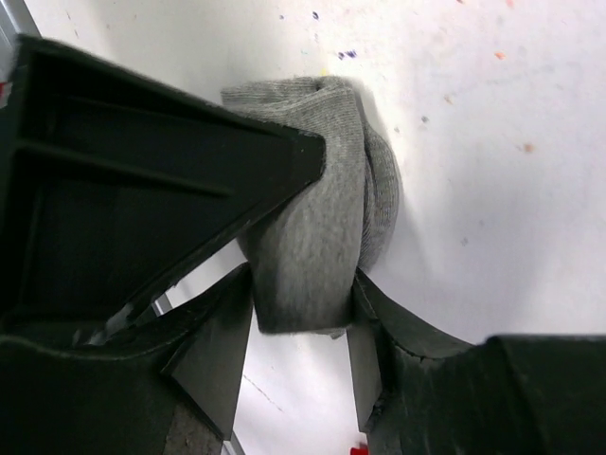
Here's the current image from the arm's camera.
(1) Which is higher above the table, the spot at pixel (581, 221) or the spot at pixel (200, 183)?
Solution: spot at pixel (200, 183)
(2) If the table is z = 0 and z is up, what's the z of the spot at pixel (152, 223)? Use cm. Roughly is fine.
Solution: 7
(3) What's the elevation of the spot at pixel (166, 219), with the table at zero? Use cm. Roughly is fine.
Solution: 7
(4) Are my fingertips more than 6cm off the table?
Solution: nope
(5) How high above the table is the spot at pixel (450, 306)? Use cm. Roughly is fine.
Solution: 0
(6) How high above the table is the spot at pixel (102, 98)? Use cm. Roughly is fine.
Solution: 7
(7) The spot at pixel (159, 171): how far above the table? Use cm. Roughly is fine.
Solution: 7
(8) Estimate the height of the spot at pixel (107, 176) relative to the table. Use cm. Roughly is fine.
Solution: 8
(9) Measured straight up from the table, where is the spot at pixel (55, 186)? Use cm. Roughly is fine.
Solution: 8
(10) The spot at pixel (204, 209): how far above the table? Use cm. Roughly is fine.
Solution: 6
